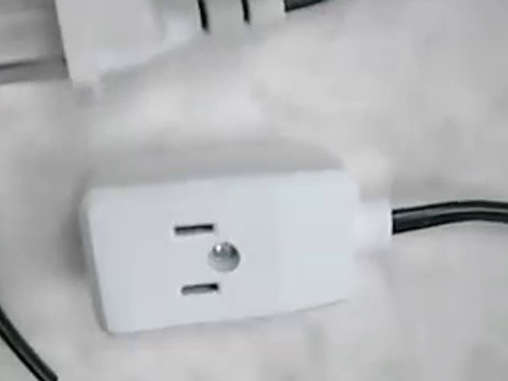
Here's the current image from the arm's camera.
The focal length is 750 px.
Input: Teleop here, how wide is the white plug located at 226,243 so I can set the jaws? In centimeters, please.
Output: 3.3 cm
Input: From where this photo was taken, how far away is the white plug located at 226,243? In centimeters, please.
Output: 13.5 cm
